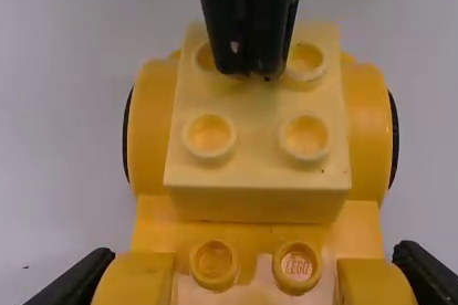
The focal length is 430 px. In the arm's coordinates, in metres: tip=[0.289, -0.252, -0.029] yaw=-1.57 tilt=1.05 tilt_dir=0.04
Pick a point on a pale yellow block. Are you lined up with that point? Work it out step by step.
Pale yellow block: pixel (259, 187)
Where the gripper would land, going straight down: (253, 270)
Error right in the image ≈ 0.002 m
Error up in the image ≈ 0.006 m
Image right, in the arm's axes = (cos(yaw), sin(yaw)) = (cos(-1.57), sin(-1.57)) = (0.001, -1.000)
Image up, in the arm's axes = (-sin(yaw), cos(yaw)) = (1.000, 0.001)
Move = error right × image right + error up × image up = 0.002 × (0.001, -1.000) + 0.006 × (1.000, 0.001) = (0.006, -0.002) m
New position = tip + move = (0.289, -0.252) + (0.006, -0.002) = (0.295, -0.254) m
Distance to move = √(0.006² + (-0.002)²) = 0.006 m
Lined up (within 0.02 m)? 0.006 < 0.02, so yes
